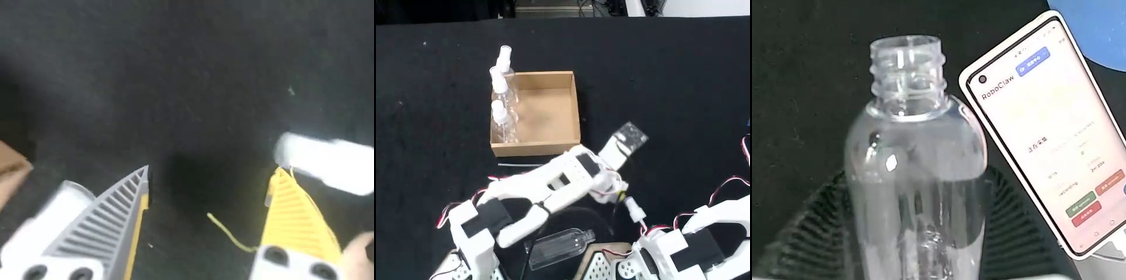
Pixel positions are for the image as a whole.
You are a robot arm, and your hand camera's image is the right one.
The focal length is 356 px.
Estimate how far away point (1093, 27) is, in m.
0.218
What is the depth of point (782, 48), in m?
0.196
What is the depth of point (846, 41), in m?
0.202
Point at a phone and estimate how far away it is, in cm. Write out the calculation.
Location: (1052, 135)
Edge pixels: (1012, 169), (1108, 107)
Size in the image = √((1108 − 1012)² + (169 − 107)²) = 114 px
Real size ≈ 7.5 cm
Depth = focal length × real size ÷ size in the image = 356 × 7.5 ÷ 114 = 23.4 cm
